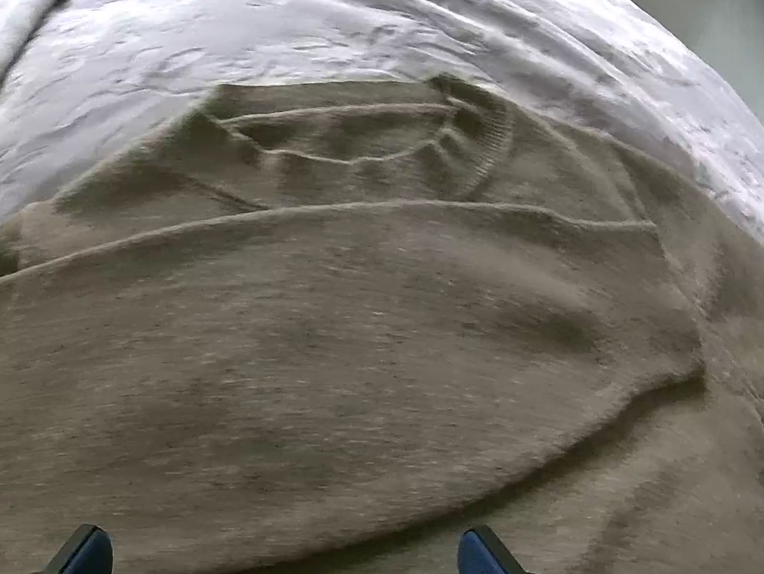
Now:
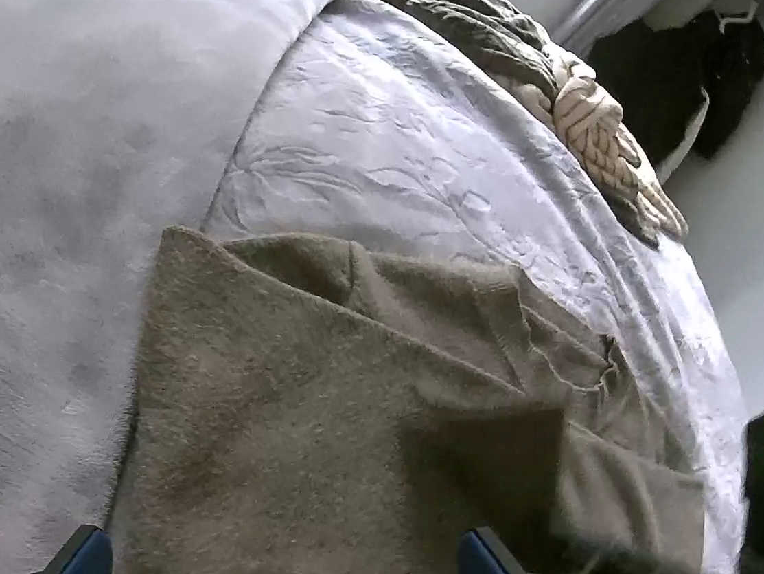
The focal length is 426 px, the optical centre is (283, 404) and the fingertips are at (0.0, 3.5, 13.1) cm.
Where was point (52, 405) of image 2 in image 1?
out of view
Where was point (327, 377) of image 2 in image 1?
out of view
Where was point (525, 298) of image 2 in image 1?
[236, 110]
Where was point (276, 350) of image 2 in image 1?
out of view
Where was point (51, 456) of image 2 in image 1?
out of view
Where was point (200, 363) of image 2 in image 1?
out of view
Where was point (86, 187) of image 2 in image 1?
out of view
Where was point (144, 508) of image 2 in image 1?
out of view
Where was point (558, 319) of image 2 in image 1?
[321, 99]
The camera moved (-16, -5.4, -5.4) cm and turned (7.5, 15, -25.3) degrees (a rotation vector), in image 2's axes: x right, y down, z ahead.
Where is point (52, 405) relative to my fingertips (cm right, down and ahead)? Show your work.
Match in image 1: out of view, so can't triangulate
Depth: about 13.3 cm
Right of the camera: about -8.1 cm
Down from the camera: about 0.0 cm
From the fingertips = (right, down, depth) - fingertips = (-8.1, 0.0, 13.3) - (0.0, 3.5, 13.1) = (-8.1, -3.5, 0.2) cm
Between the fingers? no
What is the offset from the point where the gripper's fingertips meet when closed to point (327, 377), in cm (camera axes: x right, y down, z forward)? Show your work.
Match in image 1: out of view, so can't triangulate
Depth: about 18.0 cm
Right of the camera = (x - centre x) * depth / focal length = (327 - 283) * 18.0 / 426 = 1.9 cm
Down from the camera = (y - centre y) * depth / focal length = (377 - 404) * 18.0 / 426 = -1.1 cm
From the fingertips = (right, down, depth) - fingertips = (1.9, -1.1, 18.0) - (0.0, 3.5, 13.1) = (1.9, -4.6, 4.9) cm
Between the fingers? no
